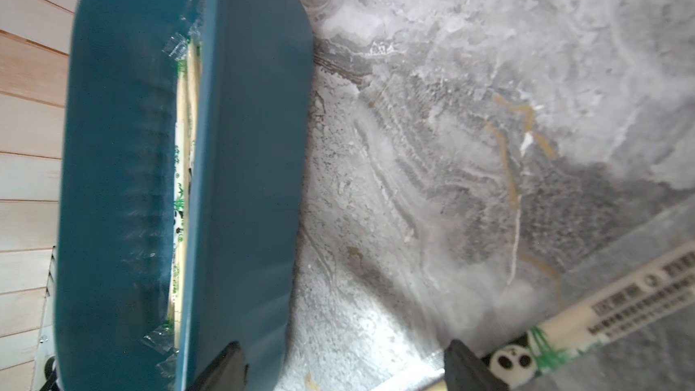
Hit the panda from its left side, as seen in the image: would it move toward the picture's middle? no
From the camera's view, is it false that the panda is to the right of the gripper? no
